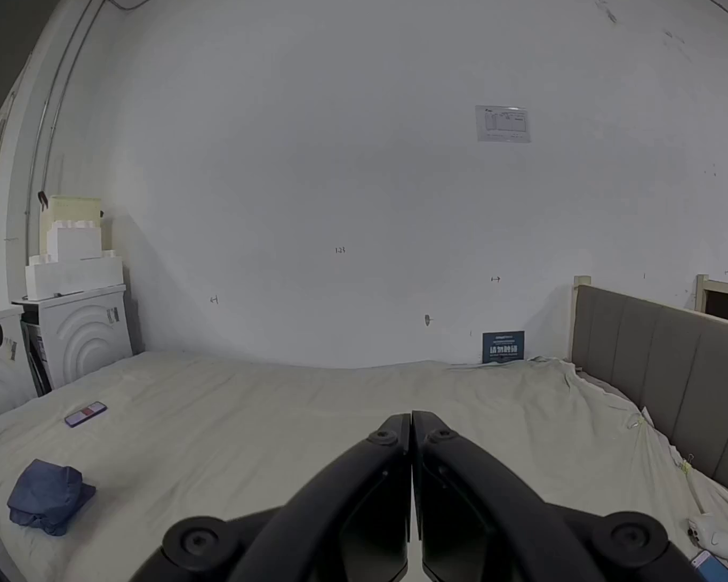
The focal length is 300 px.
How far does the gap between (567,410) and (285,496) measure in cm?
70.1

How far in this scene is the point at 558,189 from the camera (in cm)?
100.1

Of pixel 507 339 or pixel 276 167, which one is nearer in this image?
pixel 507 339

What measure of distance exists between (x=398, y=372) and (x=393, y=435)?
1.034m

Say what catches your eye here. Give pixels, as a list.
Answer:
- shirt (49, 495)

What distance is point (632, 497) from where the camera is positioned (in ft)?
0.976

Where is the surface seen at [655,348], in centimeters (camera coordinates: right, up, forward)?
(67.3, -14.5, 47.3)

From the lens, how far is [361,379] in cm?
105.6

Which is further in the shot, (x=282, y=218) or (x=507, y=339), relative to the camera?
(x=282, y=218)

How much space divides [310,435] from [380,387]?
0.326 m

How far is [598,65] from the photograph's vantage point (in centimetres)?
85.2

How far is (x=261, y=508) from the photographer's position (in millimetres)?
455

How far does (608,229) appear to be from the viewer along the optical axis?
973mm

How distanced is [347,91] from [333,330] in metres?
1.011

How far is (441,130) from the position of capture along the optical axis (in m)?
1.063

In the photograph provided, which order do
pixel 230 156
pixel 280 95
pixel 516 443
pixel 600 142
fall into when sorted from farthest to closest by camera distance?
pixel 230 156, pixel 280 95, pixel 600 142, pixel 516 443

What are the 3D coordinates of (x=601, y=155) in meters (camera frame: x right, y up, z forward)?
(0.995, 0.590, 0.932)

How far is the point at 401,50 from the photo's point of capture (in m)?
1.037
